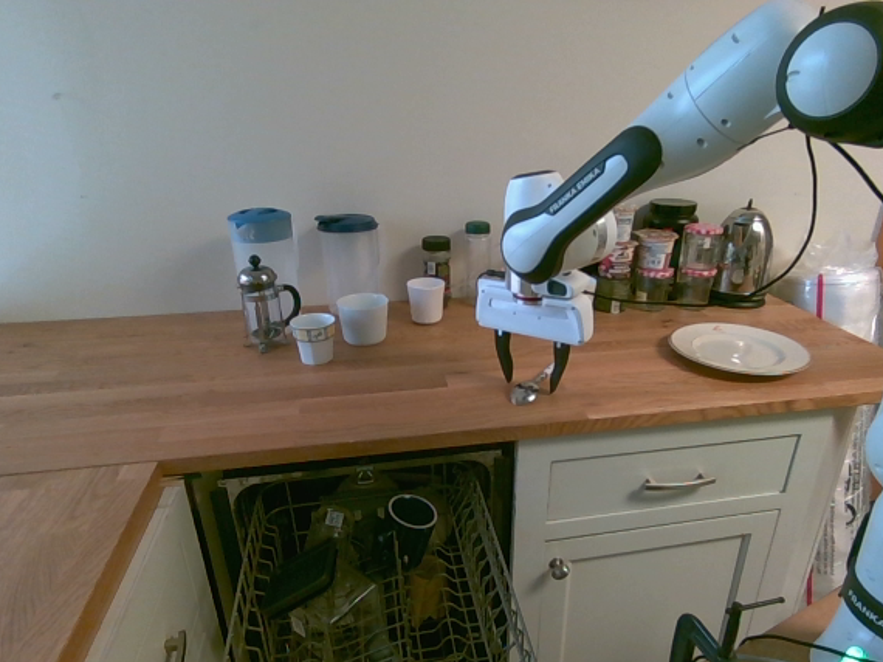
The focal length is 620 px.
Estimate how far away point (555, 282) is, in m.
0.92
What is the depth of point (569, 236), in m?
0.76
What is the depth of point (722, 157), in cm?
67.7
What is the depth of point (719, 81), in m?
0.62
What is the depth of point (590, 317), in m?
0.95
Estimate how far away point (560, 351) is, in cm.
98.5
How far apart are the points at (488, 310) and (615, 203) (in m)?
0.35
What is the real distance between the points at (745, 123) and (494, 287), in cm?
45.6
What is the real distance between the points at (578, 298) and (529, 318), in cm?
9.1
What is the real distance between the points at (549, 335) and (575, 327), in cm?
5.0
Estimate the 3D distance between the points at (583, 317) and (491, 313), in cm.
16.5
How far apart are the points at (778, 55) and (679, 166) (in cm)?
13.6
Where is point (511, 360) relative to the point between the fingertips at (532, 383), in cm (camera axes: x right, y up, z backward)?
-3.4, 4.0, -0.7
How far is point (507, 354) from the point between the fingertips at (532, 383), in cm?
6.6
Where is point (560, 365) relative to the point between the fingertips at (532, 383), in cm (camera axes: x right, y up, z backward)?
3.8, 3.1, 6.0
